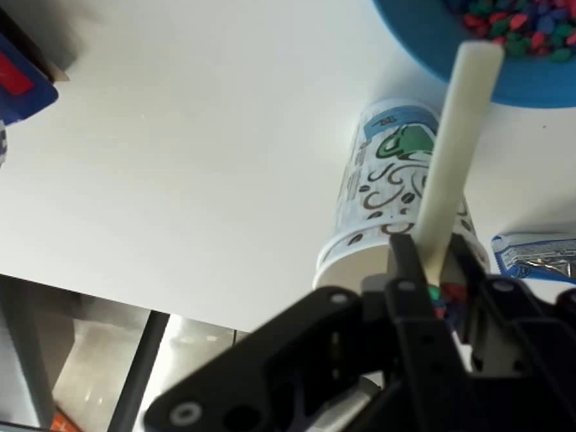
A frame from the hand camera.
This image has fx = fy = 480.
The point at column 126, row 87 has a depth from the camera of 31.7 centimetres.
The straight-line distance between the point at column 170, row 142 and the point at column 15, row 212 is 18.1 centimetres.
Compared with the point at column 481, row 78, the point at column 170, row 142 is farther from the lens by 22.5 centimetres.
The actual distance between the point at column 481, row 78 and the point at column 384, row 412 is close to 8.9 centimetres.
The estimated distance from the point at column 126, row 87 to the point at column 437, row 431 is 30.0 centimetres.
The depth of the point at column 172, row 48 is 29.0 centimetres.
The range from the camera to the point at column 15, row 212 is 43.7 centimetres.
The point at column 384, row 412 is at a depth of 8.4 centimetres.
